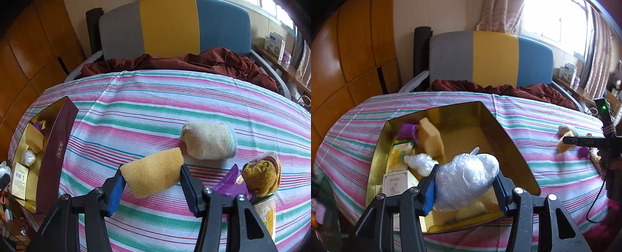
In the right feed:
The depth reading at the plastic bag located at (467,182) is 87 mm.
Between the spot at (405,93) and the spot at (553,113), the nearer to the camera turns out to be the spot at (553,113).
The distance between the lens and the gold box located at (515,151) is 203 mm.
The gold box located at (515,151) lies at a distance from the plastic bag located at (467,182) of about 147 mm.
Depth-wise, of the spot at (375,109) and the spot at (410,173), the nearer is the spot at (410,173).
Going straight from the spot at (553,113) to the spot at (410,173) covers 536 mm.
